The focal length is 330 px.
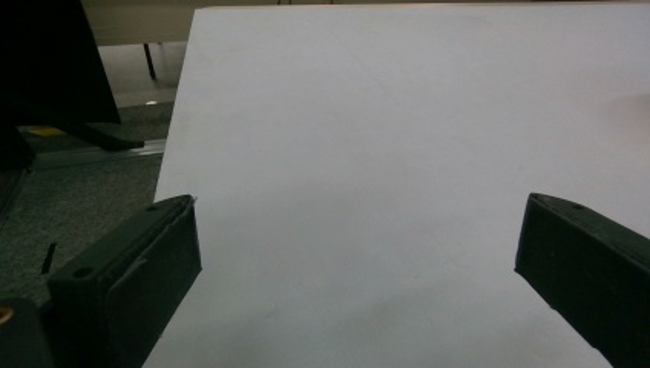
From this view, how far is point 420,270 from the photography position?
0.150 meters

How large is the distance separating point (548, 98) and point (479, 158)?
0.366 feet

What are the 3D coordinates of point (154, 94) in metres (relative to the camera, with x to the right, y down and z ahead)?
(-0.809, -0.426, 1.564)

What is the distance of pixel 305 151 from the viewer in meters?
0.203

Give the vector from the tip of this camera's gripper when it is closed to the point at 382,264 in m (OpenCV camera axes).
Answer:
(0.016, 0.029, 0.038)

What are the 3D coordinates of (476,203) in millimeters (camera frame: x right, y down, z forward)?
(82, 10, 181)

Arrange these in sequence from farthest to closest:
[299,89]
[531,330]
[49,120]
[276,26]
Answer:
[49,120] > [276,26] > [299,89] > [531,330]

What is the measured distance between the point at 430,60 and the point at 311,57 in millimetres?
107

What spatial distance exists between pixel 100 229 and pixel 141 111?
62.4 centimetres

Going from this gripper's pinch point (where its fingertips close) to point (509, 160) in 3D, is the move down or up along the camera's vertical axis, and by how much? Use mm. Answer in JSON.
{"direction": "up", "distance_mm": 23}

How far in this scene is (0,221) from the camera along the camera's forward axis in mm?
1080

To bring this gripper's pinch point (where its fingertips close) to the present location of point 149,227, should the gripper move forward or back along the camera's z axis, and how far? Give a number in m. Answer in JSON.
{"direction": "back", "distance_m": 0.041}

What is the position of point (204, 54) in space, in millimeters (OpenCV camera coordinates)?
(-103, -111, 283)

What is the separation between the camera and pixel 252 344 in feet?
0.407

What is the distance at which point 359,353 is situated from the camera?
0.407 ft

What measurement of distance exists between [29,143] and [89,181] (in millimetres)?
346

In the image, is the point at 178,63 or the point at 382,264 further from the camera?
the point at 178,63

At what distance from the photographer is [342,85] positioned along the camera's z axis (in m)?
0.262

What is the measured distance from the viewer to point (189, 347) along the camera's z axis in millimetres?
122

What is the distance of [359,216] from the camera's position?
170 mm

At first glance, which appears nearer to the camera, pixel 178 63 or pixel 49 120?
pixel 49 120

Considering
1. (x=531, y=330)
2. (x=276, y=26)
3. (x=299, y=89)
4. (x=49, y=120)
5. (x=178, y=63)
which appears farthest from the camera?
(x=178, y=63)

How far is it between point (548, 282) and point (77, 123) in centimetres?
147.0

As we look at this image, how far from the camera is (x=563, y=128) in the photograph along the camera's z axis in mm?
236

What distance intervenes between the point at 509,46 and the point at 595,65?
0.078m

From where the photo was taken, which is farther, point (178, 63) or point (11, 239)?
point (178, 63)

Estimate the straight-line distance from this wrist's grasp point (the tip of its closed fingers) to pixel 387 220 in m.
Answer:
0.061
